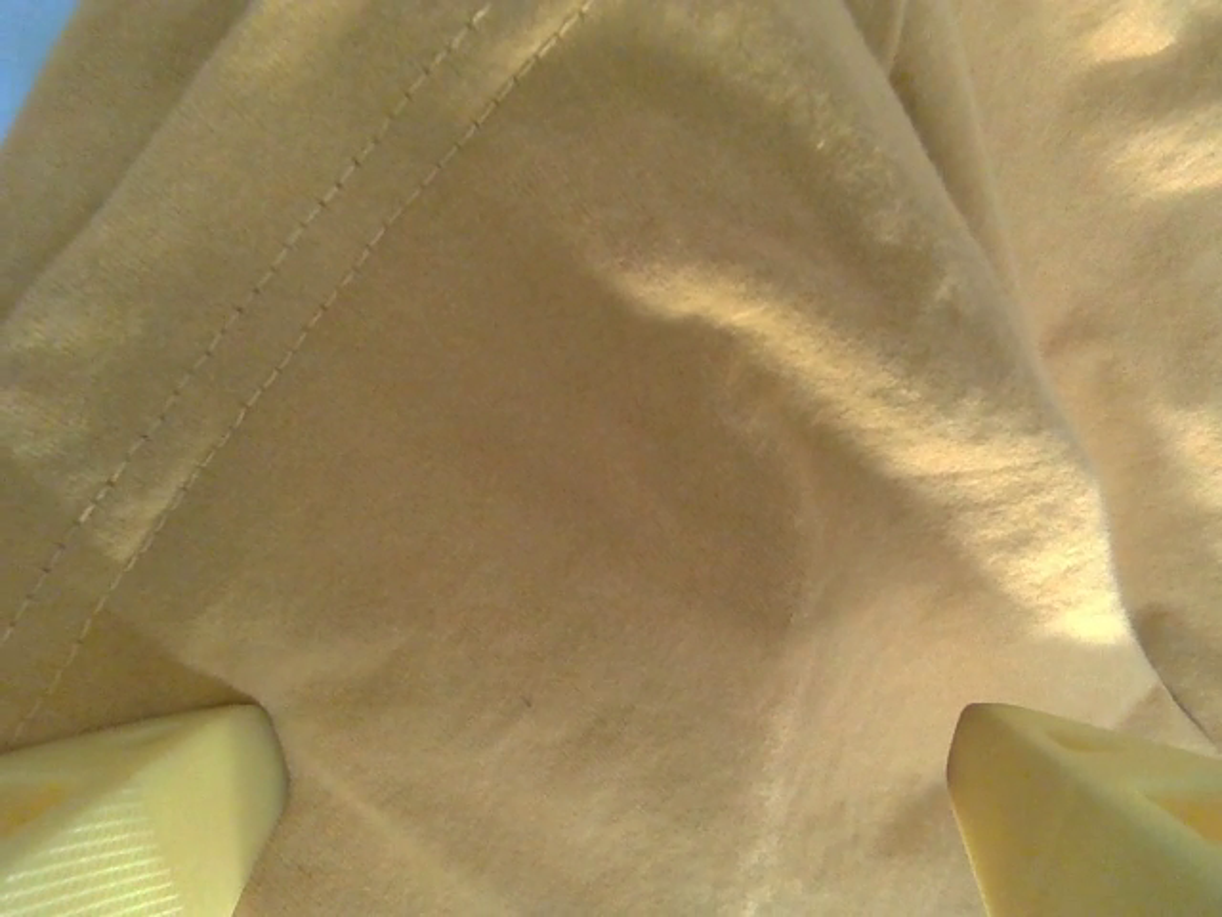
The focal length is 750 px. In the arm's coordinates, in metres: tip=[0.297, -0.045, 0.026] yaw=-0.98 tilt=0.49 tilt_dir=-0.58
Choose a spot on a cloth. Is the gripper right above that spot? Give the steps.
Cloth: pixel (613, 409)
Where the gripper would land: (582, 711)
Gap right in the picture ≈ 0.006 m
Gap up in the picture ≈ 0.039 m
Picture right, in the arm's axes = (cos(yaw), sin(yaw)) = (cos(-0.98), sin(-0.98)) = (0.557, -0.830)
Picture up, in the arm's axes = (-sin(yaw), cos(yaw)) = (0.830, 0.557)
Move = gap right × picture right + gap up × picture up = 0.006 × (0.557, -0.830) + 0.039 × (0.830, 0.557) = (0.036, 0.017) m
Goal = tip + move = (0.297, -0.045) + (0.036, 0.017) = (0.333, -0.028) m
Length of the move = √(0.036² + 0.017²) = 0.040 m
Lined up (within 0.02 m)? 0.040 ≥ 0.02, so no
